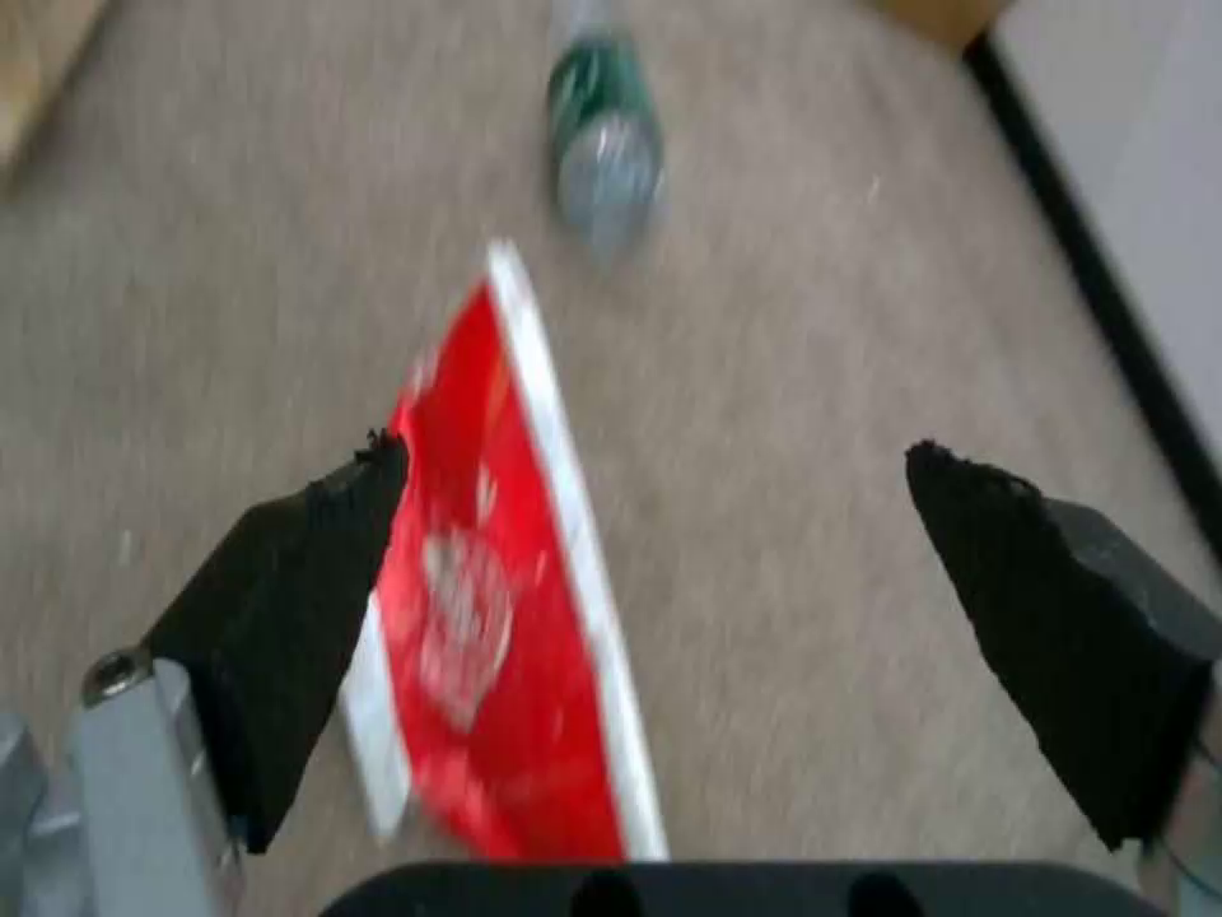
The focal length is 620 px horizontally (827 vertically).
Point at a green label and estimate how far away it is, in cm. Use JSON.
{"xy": [596, 78], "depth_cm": 32.7}
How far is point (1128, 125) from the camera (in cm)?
82.1
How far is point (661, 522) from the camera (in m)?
0.32
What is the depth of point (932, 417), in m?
0.52
